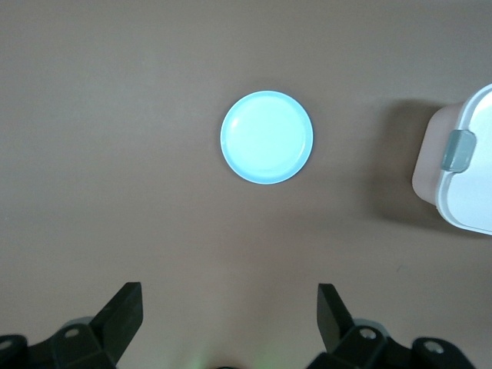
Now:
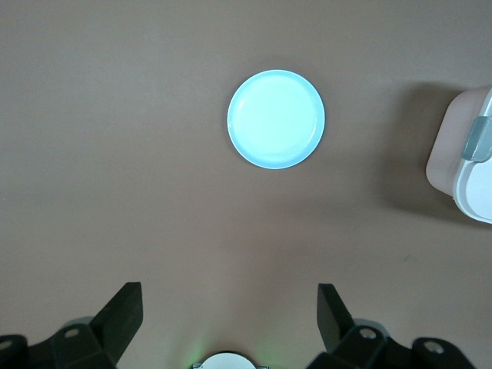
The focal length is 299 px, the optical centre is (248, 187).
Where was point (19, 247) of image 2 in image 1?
[20, 265]
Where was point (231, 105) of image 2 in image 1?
[223, 124]
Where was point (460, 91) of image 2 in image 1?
[439, 107]
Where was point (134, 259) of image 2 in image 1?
[133, 275]
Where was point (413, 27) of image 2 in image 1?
[392, 49]
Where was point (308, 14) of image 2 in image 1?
[294, 39]
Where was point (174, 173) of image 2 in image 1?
[171, 190]
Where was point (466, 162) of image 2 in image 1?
[445, 173]
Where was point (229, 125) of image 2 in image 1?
[222, 143]
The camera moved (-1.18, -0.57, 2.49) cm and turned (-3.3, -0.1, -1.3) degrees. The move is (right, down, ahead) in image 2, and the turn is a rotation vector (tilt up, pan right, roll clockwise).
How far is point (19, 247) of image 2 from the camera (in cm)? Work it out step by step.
Same point in image 1: (20, 265)
Lens distortion: small
With the camera's turn undone = (20, 265) rotated by (3.3, 0.1, 1.3) degrees = (22, 242)
Shift in y = 242 - 247 = -5 px, too small to triangulate
Depth by eye ≈ 66.0 cm
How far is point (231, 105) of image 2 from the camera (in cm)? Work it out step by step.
Same point in image 1: (223, 124)
Lens distortion: small
With the camera's turn undone = (223, 124) rotated by (3.3, 0.1, 1.3) degrees = (225, 105)
Shift in x = 225 - 231 = -6 px, too small to triangulate
Depth by eye ≈ 56.5 cm
